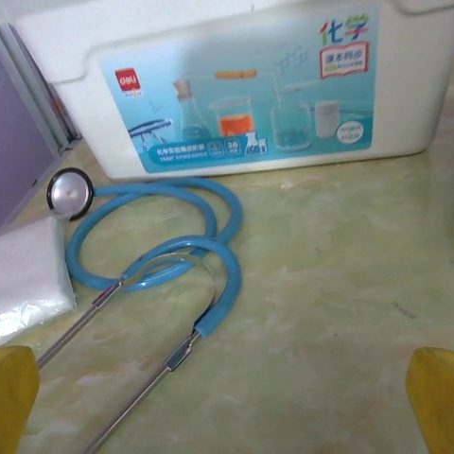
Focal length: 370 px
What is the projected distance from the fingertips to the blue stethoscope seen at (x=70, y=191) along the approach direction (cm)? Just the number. 21.8
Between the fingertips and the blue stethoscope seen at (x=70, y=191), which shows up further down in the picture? the fingertips
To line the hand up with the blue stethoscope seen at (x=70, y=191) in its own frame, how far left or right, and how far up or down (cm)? left 12.9 and down 5.5
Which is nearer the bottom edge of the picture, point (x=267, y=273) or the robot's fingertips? the robot's fingertips
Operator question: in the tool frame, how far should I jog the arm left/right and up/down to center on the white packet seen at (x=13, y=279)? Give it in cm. left 13.4 and down 7.3
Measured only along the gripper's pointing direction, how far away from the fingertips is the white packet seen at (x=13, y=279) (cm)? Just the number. 11.9
